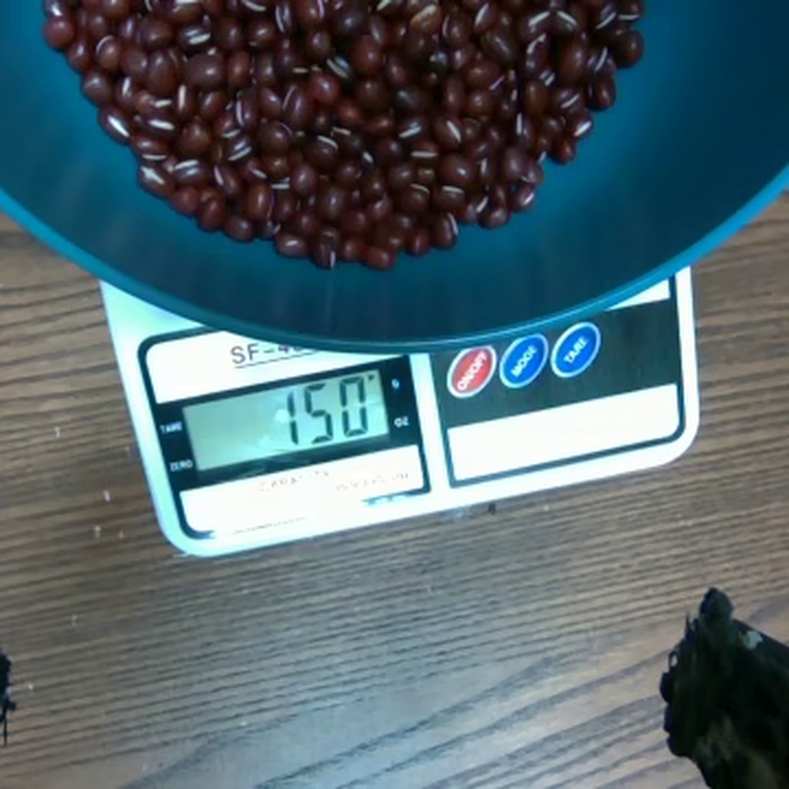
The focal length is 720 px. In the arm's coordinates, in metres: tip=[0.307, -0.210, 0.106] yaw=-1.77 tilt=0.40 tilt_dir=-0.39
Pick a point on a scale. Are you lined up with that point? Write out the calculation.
Scale: pixel (303, 441)
Going straight down, the gripper lands at: (321, 496)
Gap right in the picture ≈ -0.005 m
Gap up in the picture ≈ 0.015 m
Picture right, in the arm's axes = (cos(yaw), sin(yaw)) = (cos(-1.77), sin(-1.77)) = (-0.198, -0.980)
Picture up, in the arm's axes = (-sin(yaw), cos(yaw)) = (0.980, -0.198)
Move = gap right · picture right + gap up · picture up = -0.005 · (-0.198, -0.980) + 0.015 · (0.980, -0.198) = (0.016, 0.002) m
Goal = tip + move = (0.307, -0.210) + (0.016, 0.002) = (0.323, -0.208) m
Distance to move = √(0.016² + 0.002²) = 0.016 m
Lined up (within 0.02 m)? 0.016 < 0.02, so yes
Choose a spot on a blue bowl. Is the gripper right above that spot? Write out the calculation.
Blue bowl: pixel (741, 88)
Going straight down, the gripper lands at: (321, 496)
Gap right in the picture ≈ 0.072 m
Gap up in the picture ≈ 0.087 m
Picture right, in the arm's axes = (cos(yaw), sin(yaw)) = (cos(-1.77), sin(-1.77)) = (-0.198, -0.980)
Picture up, in the arm's axes = (-sin(yaw), cos(yaw)) = (0.980, -0.198)
Move = gap right · picture right + gap up · picture up = 0.072 · (-0.198, -0.980) + 0.087 · (0.980, -0.198) = (0.071, -0.088) m
Goal = tip + move = (0.307, -0.210) + (0.071, -0.088) = (0.378, -0.298) m
Distance to move = √(0.071² + (-0.088)²) = 0.113 m
Lined up (within 0.02 m)? 0.113 ≥ 0.02, so no
